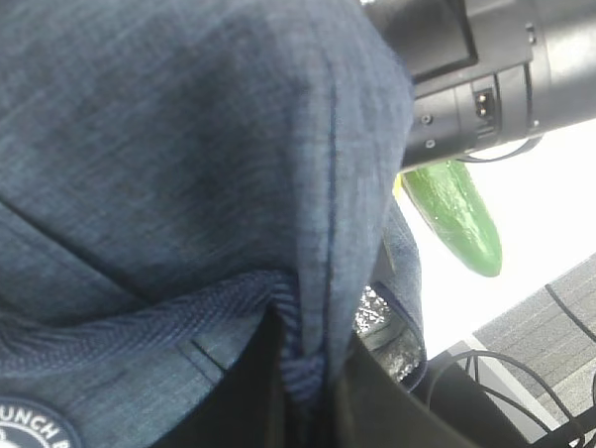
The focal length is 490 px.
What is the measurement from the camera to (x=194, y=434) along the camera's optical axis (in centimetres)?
6.9

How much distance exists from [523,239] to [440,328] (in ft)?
0.324

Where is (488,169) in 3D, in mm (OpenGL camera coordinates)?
(147, 42, -378)

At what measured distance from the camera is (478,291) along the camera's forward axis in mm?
384

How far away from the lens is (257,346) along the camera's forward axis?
98 mm

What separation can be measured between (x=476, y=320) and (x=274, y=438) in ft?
1.145

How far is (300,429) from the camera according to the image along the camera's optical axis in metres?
0.090

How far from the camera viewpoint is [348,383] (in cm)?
8.4

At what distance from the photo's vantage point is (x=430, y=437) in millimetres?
68

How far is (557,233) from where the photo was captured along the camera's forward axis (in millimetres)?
401

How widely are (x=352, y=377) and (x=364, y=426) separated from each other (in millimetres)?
15

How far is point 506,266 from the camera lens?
15.31 inches

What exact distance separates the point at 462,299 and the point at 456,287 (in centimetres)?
1.1

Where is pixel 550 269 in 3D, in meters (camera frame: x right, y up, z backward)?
(0.205, -0.036, -0.401)

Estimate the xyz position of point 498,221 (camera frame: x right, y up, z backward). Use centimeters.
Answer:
(15.7, 0.2, -38.4)

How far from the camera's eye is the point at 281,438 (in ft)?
0.223
